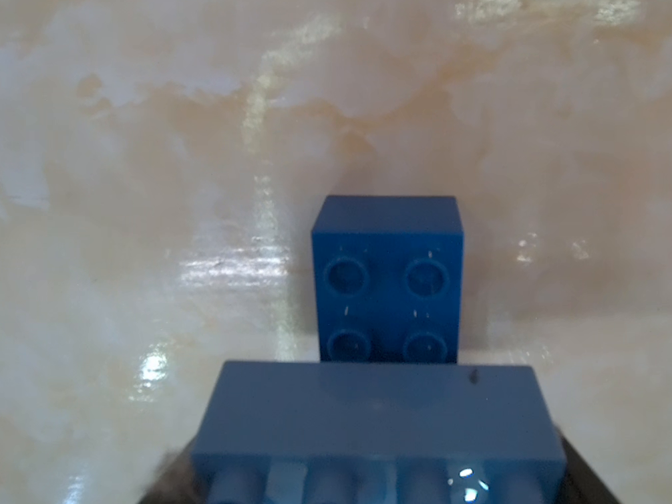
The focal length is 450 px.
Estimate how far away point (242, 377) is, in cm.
8.6
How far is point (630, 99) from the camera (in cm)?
10.0
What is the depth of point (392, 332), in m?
0.10
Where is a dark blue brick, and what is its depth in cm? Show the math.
Location: (387, 280)
Edge pixels: (315, 278), (462, 280)
Apparent size = √((462 − 315)² + (280 − 278)²) = 147 px
Actual size ≈ 3.1 cm
Distance = focal length × actual size / apparent size = 450 × 3.1 / 147 = 9.5 cm
